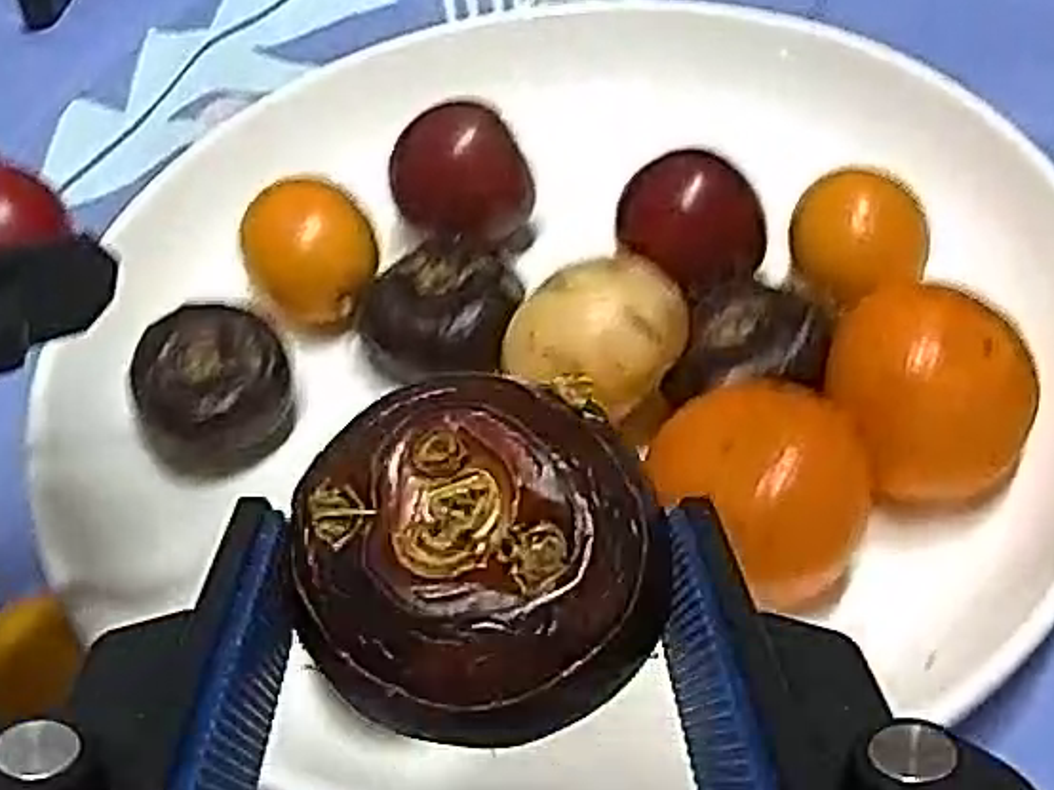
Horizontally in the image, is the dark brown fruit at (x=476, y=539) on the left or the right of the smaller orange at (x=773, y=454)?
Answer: left
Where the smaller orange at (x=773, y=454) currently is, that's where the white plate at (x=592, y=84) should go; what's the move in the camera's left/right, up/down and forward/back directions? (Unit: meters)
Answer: right: 0.02 m, down: 0.09 m and back: 0.15 m
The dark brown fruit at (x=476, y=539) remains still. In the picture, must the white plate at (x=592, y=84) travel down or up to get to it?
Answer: down
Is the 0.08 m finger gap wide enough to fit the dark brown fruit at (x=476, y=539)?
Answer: yes
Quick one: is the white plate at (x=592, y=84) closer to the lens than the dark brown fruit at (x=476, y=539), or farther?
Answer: farther
